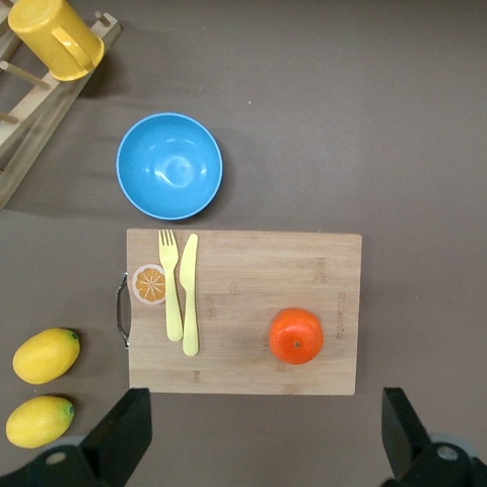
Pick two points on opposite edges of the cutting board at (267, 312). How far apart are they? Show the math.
True size ~ 32.0 cm
Edges: (131, 309), (357, 315)
Size in the image = sqrt((357 - 131)**2 + (315 - 309)**2) = 226 px
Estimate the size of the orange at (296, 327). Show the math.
True size ~ 7.2 cm
Edges: (296, 307), (296, 363)
Size in the image = 363 - 307 = 56 px
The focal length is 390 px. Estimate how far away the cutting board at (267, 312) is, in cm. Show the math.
Depth = focal length * true size / size in the image = 390 * 32.0 / 226 = 55.2 cm
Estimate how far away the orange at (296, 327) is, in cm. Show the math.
Depth = focal length * true size / size in the image = 390 * 7.2 / 56 = 50.1 cm
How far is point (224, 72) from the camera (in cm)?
54.0
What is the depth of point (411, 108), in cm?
55.2
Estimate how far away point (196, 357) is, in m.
0.562
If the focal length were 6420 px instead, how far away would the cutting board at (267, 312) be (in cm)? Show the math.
Depth = focal length * true size / size in the image = 6420 * 32.0 / 226 = 909.0 cm
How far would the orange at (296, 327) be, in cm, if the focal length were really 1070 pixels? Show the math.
Depth = focal length * true size / size in the image = 1070 * 7.2 / 56 = 137.6 cm
